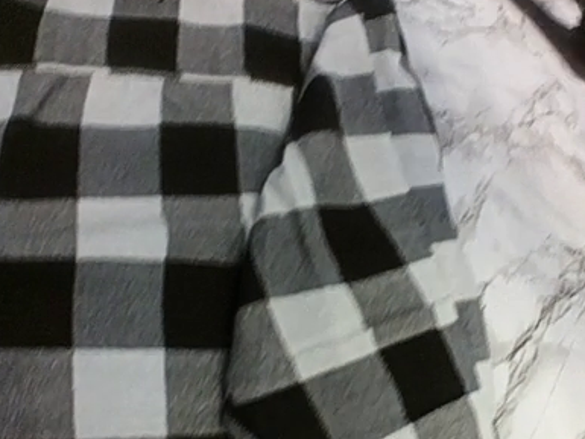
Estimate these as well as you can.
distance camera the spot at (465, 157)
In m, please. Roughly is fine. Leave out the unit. 0.35
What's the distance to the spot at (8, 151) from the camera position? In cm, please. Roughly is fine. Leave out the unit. 21
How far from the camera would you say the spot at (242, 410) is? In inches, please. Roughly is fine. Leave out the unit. 8
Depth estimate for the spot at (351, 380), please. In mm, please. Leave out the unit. 221
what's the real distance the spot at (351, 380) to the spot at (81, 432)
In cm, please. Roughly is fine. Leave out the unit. 12
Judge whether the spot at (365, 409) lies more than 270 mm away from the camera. Nope
